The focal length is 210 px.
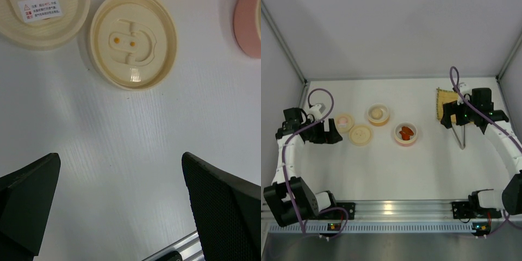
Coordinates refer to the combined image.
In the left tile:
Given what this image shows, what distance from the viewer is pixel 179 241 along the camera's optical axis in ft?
1.180

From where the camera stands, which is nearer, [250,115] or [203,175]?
[203,175]

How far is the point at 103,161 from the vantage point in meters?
0.281

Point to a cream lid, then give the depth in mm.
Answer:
(132, 43), 265 mm

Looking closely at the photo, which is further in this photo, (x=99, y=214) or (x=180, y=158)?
(x=180, y=158)

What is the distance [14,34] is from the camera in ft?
0.672

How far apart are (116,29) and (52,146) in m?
0.162

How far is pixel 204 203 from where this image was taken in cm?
11.2

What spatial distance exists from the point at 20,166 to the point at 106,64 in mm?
158

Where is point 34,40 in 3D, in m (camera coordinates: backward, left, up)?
(-0.214, 0.099, 0.094)

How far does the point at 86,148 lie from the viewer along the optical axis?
0.269 meters

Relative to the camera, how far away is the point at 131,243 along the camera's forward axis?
0.322m

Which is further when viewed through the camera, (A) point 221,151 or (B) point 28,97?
(A) point 221,151

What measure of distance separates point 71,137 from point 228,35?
27.9 cm

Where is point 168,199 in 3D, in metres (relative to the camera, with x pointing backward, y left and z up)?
(-0.335, -0.059, -0.108)

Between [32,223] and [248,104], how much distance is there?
37.6cm

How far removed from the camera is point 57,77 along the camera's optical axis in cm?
24.1

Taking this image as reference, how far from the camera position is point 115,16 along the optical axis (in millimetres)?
253
